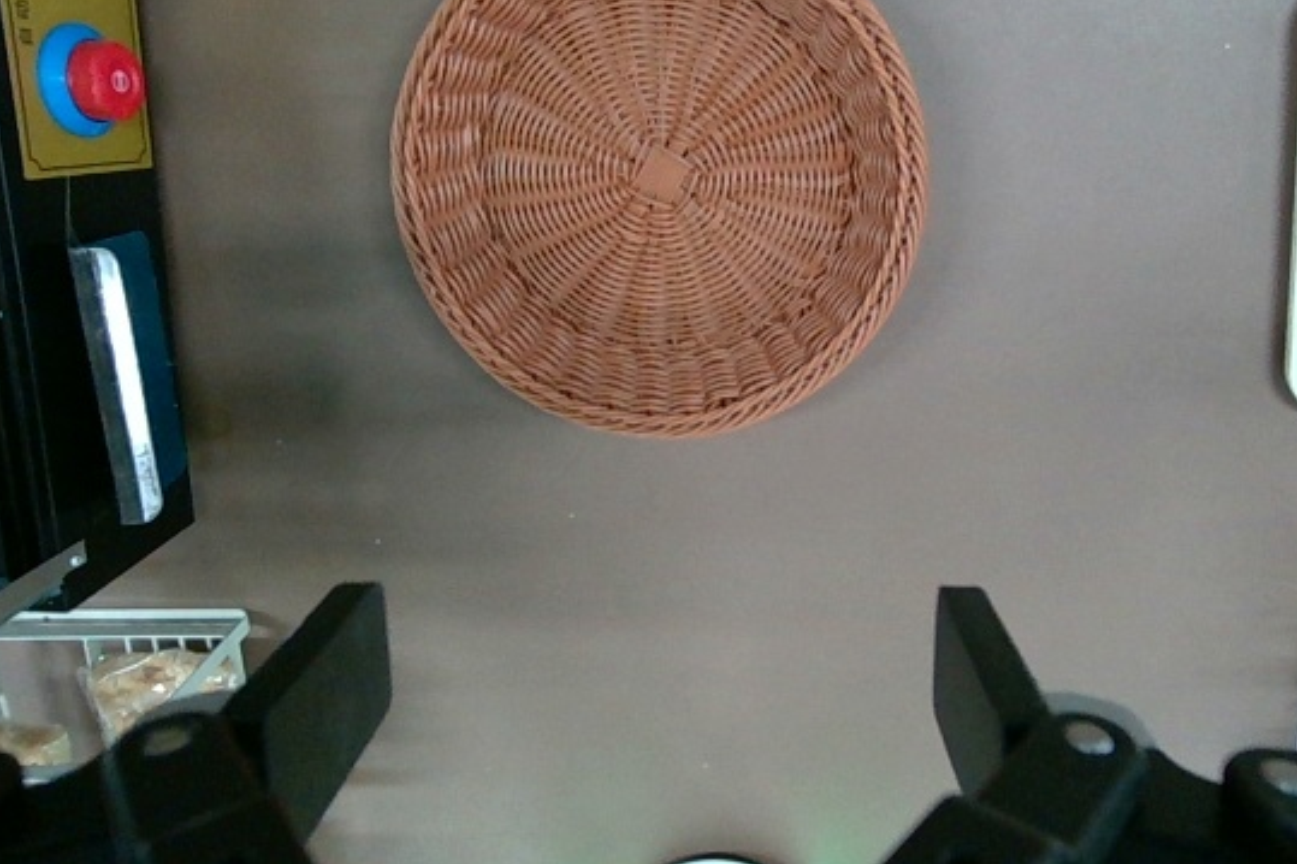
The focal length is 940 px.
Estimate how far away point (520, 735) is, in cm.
66.4
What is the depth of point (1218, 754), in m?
0.642
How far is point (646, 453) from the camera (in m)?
0.604
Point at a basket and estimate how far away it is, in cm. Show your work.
Pixel: (660, 157)
Opposite edges: (393, 168), (925, 168)
Size in pixels = 925 - 393 = 532 px
Actual size ≈ 28.9 cm
Distance = focal length · actual size / size in pixels = 940 · 28.9 / 532 = 51.1 cm
